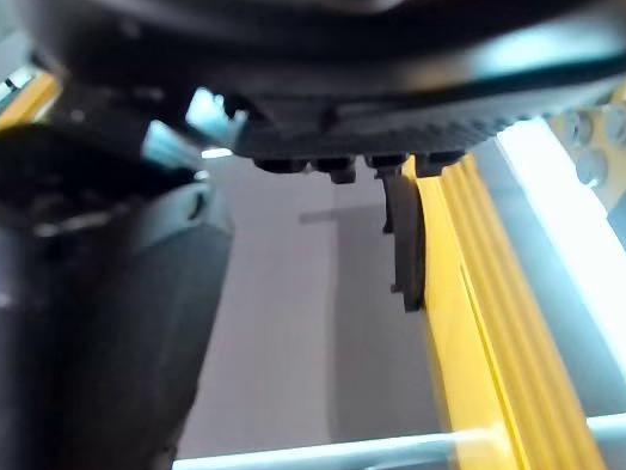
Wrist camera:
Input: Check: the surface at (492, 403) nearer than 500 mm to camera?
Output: Yes
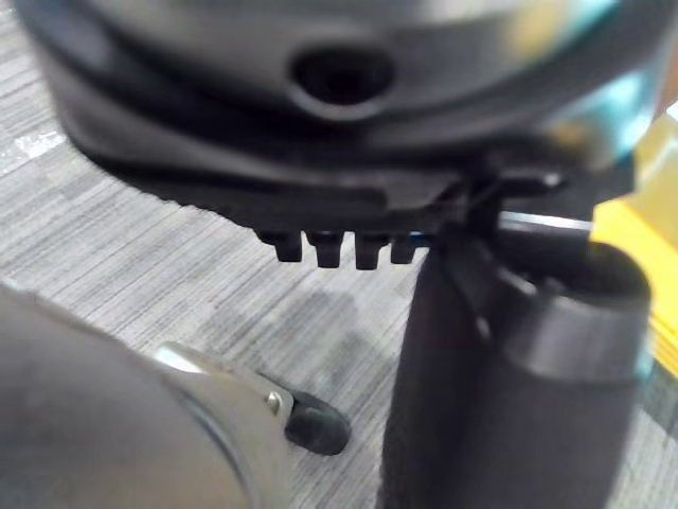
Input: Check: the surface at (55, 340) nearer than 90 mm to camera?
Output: No
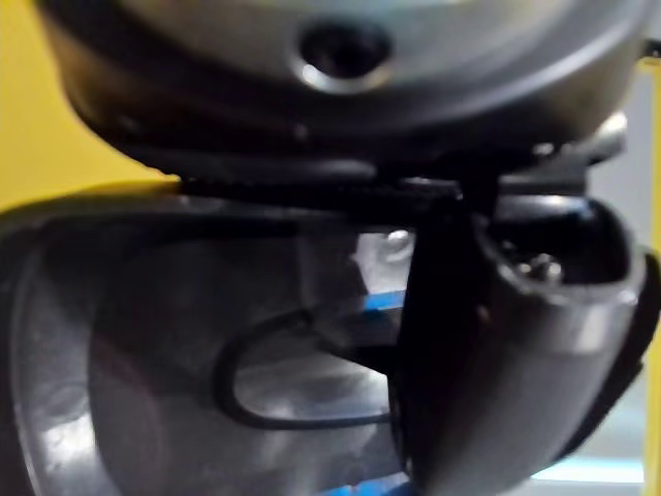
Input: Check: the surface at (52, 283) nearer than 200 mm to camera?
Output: Yes
